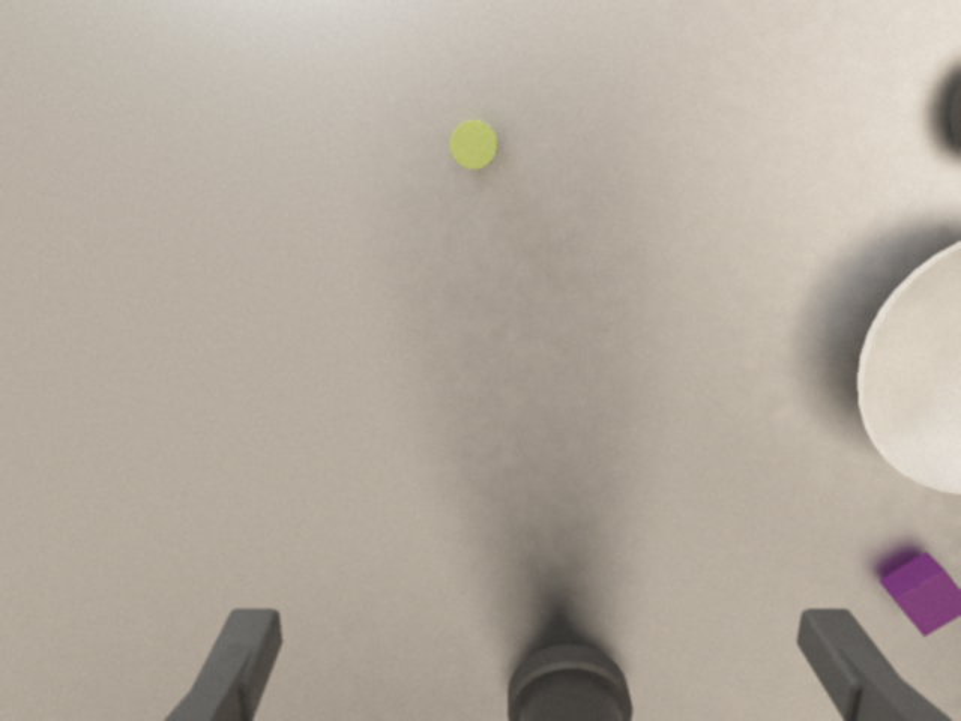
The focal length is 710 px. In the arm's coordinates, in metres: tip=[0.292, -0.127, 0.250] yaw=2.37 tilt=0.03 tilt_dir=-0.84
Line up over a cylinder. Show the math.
Cylinder: pixel (473, 144)
Where the gripper would land: (510, 264)
Offset right in the picture: about -0.020 m
Offset up in the picture: about 0.071 m
Picture right, in the arm's axes = (cos(yaw), sin(yaw)) = (cos(2.37), sin(2.37)) = (-0.717, 0.697)
Picture up, in the arm's axes = (-sin(yaw), cos(yaw)) = (-0.697, -0.717)
Move = offset right * picture right + offset up * picture up = -0.020 * (-0.717, 0.697) + 0.071 * (-0.697, -0.717) = (-0.035, -0.065) m
Target = tip + move = (0.292, -0.127) + (-0.035, -0.065) = (0.257, -0.192) m
Distance to move = sqrt((-0.035)^2 + (-0.065)^2) = 0.074 m
Lined up before moving (within 0.02 m)? 0.074 >= 0.02, so no
